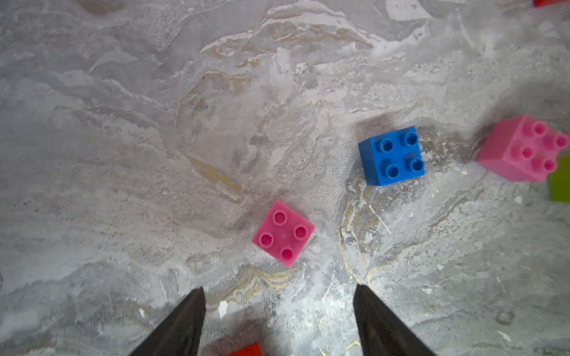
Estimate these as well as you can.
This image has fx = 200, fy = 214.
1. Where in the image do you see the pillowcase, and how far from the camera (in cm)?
I can't tell, because I don't see any pillowcase.
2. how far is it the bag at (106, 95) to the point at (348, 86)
I don't see any bag in this image.
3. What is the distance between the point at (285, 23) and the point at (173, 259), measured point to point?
18.5 centimeters
